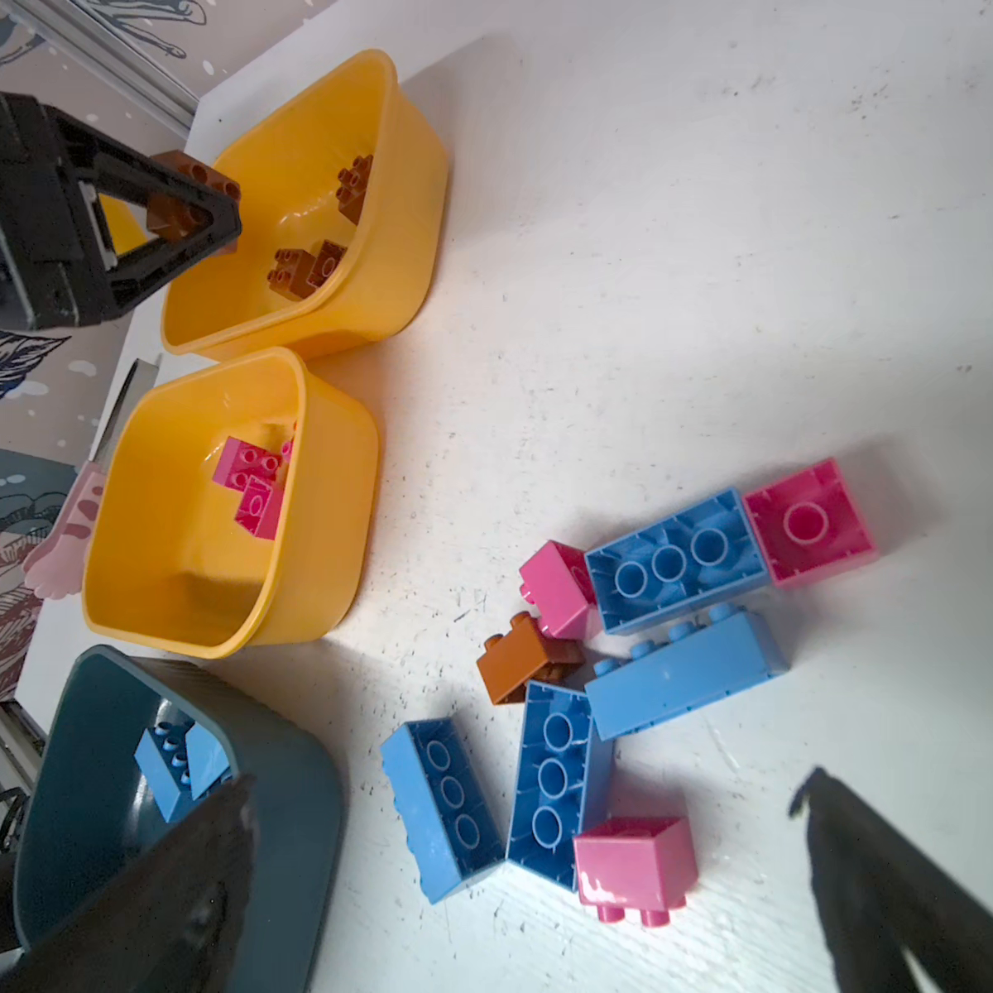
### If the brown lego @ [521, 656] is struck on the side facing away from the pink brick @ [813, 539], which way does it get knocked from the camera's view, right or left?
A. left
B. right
B

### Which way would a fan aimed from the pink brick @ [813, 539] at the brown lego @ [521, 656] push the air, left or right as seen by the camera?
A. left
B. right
A

